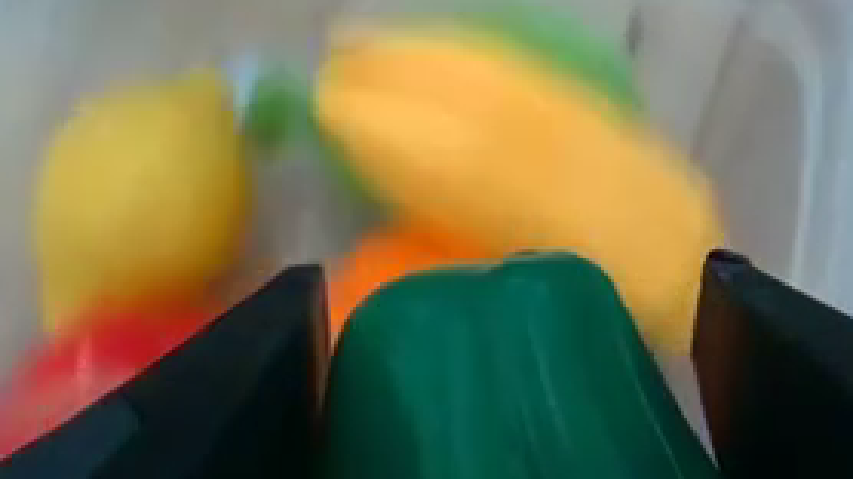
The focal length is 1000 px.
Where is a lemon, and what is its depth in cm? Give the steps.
Position in the image: (142, 179)
Endpoints: (34, 221), (245, 167)
Size in pixels = √((245 - 34)² + (221 - 167)²) = 218 px
True size ≈ 4.2 cm
Depth = focal length × true size / size in pixels = 1000 × 4.2 / 218 = 19.3 cm
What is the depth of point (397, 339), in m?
0.09
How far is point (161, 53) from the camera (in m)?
0.25
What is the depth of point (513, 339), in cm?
8.9
